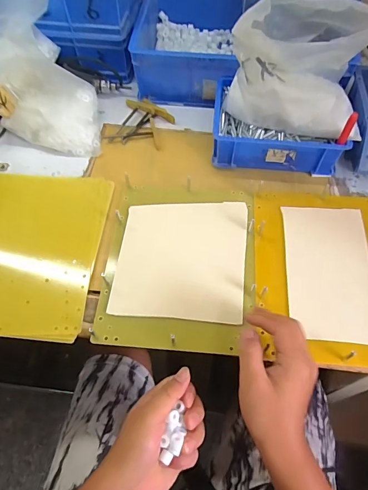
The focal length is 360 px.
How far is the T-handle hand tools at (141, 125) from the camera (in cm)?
60.0
